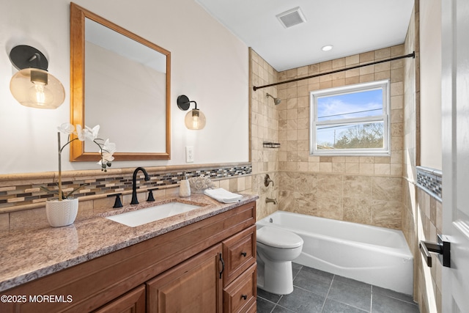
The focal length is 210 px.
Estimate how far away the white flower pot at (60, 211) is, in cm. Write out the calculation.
Opposite edges: (45, 212), (77, 212)
Actual size ≈ 13.2 cm
Apparent size = 77 - 45 = 32 px
Depth = focal length * actual size / apparent size = 210 * 13.2 / 32 = 86.6 cm
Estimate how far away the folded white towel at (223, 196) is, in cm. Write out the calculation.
Opposite edges: (205, 189), (239, 201)
Actual size ≈ 25.4 cm
Apparent size = sqrt((239 - 205)^2 + (201 - 189)^2) = 36 px
Depth = focal length * actual size / apparent size = 210 * 25.4 / 36 = 148.2 cm
